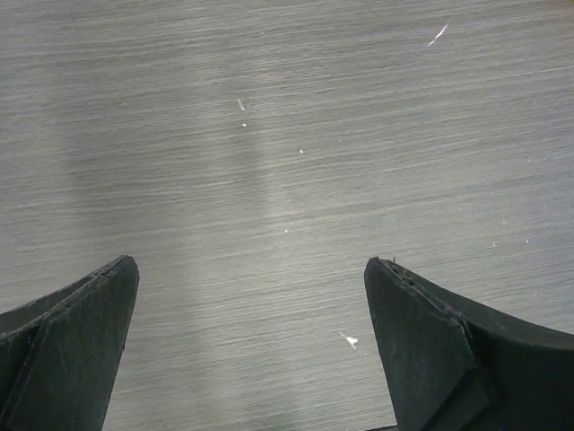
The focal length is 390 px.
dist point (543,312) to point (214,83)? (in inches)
approx. 15.5 in
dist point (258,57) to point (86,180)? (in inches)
approx. 7.3 in
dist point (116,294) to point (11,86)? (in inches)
approx. 11.5 in
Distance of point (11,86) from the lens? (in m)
approx. 0.311 m
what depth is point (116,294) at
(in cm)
approx. 12.1 cm
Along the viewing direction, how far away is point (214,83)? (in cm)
approx. 33.3 cm
